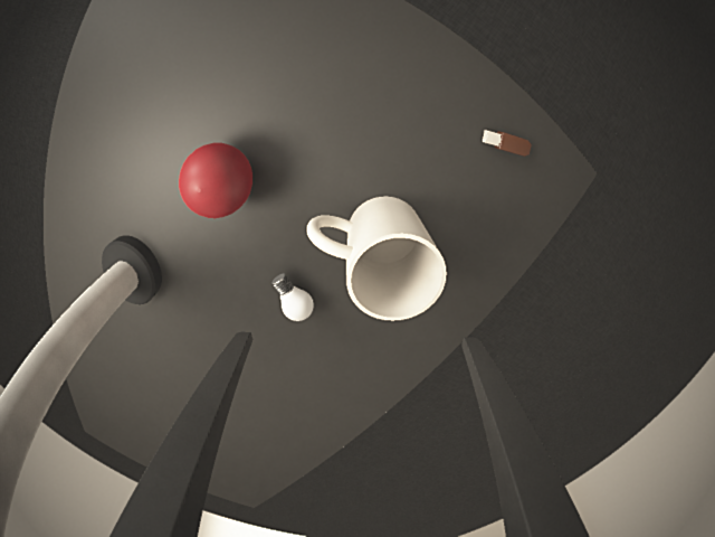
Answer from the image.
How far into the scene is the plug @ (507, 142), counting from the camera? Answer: Depth: 0.24 m.
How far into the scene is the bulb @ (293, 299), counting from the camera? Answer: Depth: 0.30 m.
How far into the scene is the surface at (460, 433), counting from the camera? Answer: Depth: 1.59 m.
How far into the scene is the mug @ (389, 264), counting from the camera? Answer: Depth: 0.31 m.
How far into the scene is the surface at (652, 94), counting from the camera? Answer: Depth: 0.66 m.
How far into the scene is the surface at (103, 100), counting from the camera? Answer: Depth: 0.21 m.
